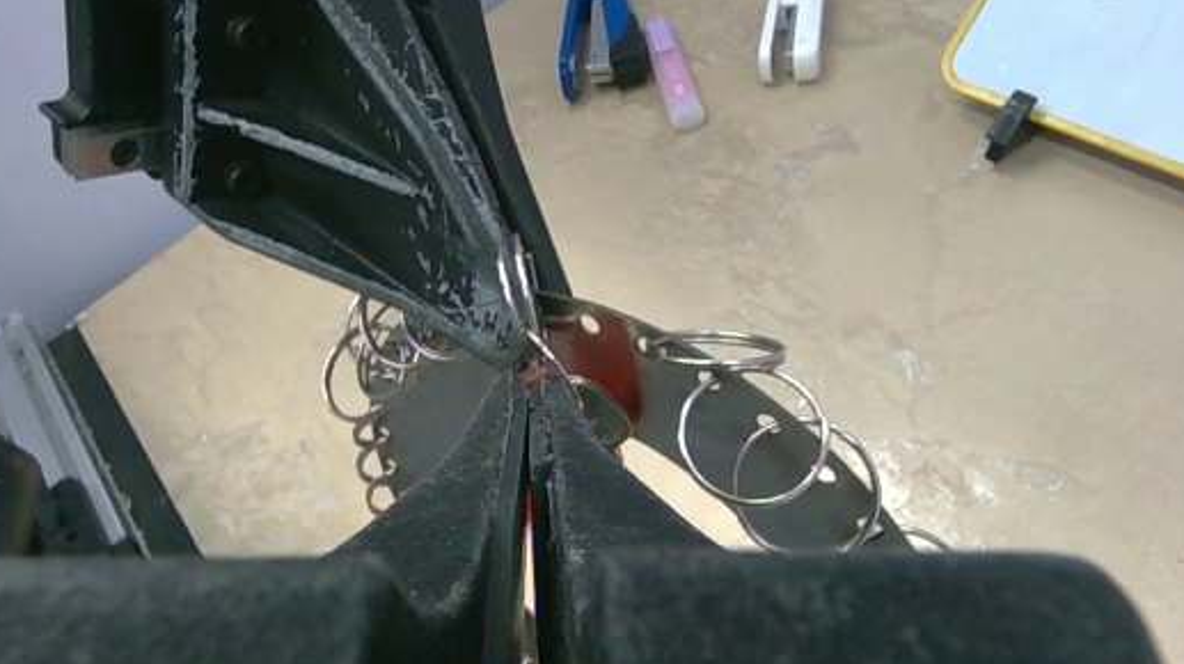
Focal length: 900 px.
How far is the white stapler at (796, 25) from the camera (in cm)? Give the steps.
True size ≈ 3.8 cm
Edges: (762, 23), (819, 27)
Size in pixels = sqrt((819 - 762)^2 + (27 - 23)^2) = 57 px
Distance from the camera = focal length * true size / size in pixels = 900 * 3.8 / 57 = 60.0 cm
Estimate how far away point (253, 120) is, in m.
0.169
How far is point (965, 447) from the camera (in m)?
0.424
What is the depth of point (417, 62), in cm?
15.4
